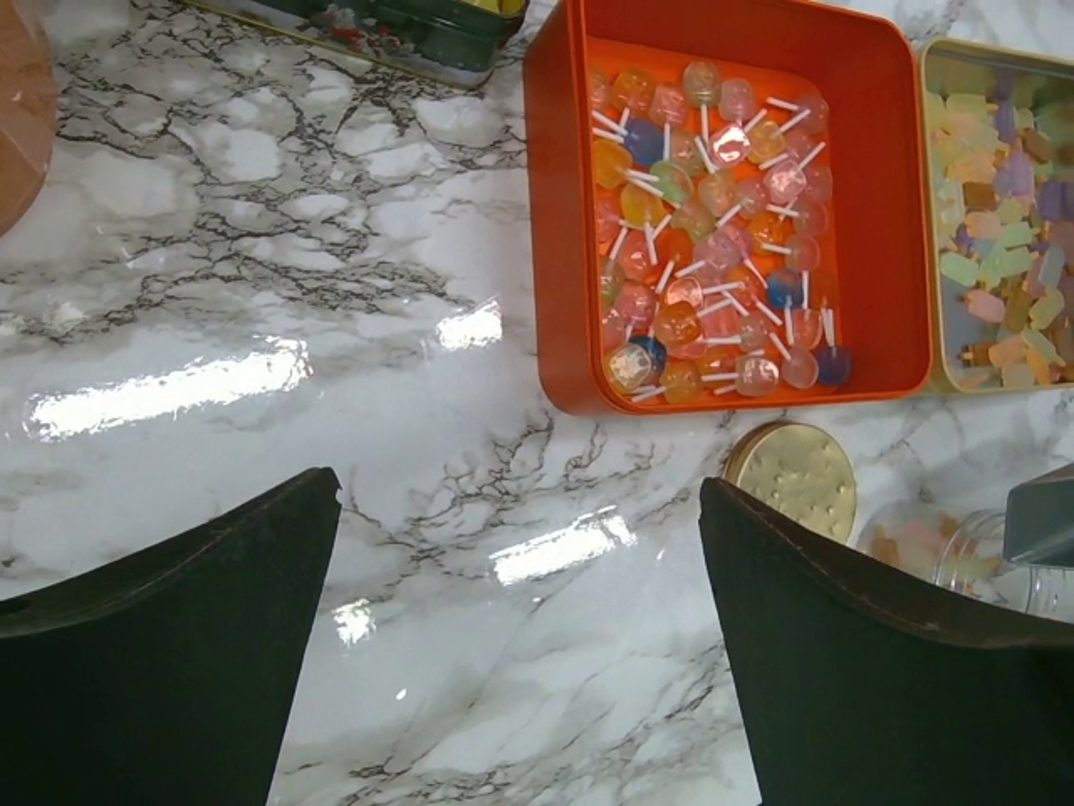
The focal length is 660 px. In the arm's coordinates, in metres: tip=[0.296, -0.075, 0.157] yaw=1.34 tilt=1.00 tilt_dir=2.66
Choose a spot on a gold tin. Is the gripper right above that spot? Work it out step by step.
Gold tin: pixel (789, 465)
Where the gripper would land: (406, 479)
Error right in the picture ≈ 0.197 m
Error up in the picture ≈ 0.006 m
Picture right, in the arm's axes = (cos(yaw), sin(yaw)) = (cos(1.34), sin(1.34)) = (0.229, 0.973)
Picture up, in the arm's axes = (-sin(yaw), cos(yaw)) = (-0.973, 0.229)
Move = error right * picture right + error up * picture up = 0.197 * (0.229, 0.973) + 0.006 * (-0.973, 0.229) = (0.039, 0.193) m
Goal = tip + move = (0.296, -0.075) + (0.039, 0.193) = (0.335, 0.118) m
Length of the move = sqrt(0.039^2 + 0.193^2) = 0.197 m
Lined up (within 0.02 m)? 0.197 >= 0.02, so no
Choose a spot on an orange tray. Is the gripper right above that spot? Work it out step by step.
Orange tray: pixel (792, 46)
Where the gripper would land: (406, 479)
Error right in the picture ≈ 0.186 m
Error up in the picture ≈ 0.219 m
Picture right, in the arm's axes = (cos(yaw), sin(yaw)) = (cos(1.34), sin(1.34)) = (0.229, 0.973)
Picture up, in the arm's axes = (-sin(yaw), cos(yaw)) = (-0.973, 0.229)
Move = error right * picture right + error up * picture up = 0.186 * (0.229, 0.973) + 0.219 * (-0.973, 0.229) = (-0.170, 0.231) m
Goal = tip + move = (0.296, -0.075) + (-0.170, 0.231) = (0.126, 0.156) m
Length of the move = sqrt((-0.170)^2 + 0.231^2) = 0.287 m
Lined up (within 0.02 m)? 0.287 >= 0.02, so no
